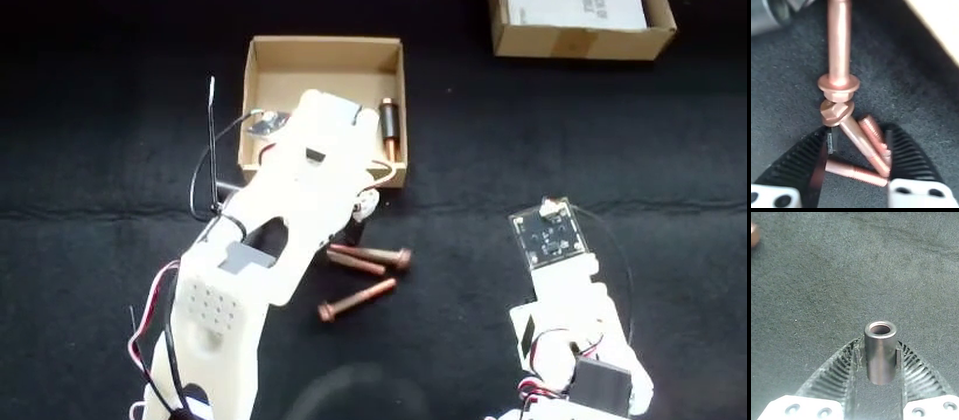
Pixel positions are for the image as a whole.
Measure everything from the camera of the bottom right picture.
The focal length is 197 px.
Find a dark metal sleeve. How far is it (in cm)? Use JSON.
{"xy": [880, 353], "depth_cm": 11.2}
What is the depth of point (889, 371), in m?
0.121
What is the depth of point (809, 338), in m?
0.168
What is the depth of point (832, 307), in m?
0.174
